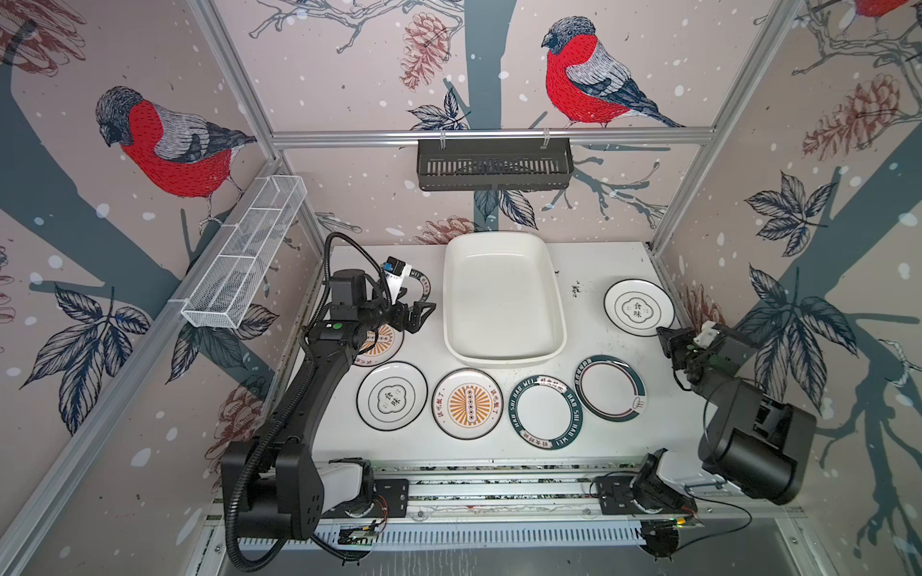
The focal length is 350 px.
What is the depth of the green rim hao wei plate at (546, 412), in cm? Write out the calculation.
Opposite edges: (546, 374), (546, 450)
True span ≈ 17.8 cm
Span in pixels = 450 − 374 = 76 px
Depth = focal length × true span / span in pixels = 350 × 17.8 / 76 = 82.0 cm
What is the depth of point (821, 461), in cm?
67.6
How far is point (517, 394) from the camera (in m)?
0.885
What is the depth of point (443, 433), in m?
0.827
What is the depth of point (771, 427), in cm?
47.9
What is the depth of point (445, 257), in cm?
109.4
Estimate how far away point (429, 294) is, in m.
1.088
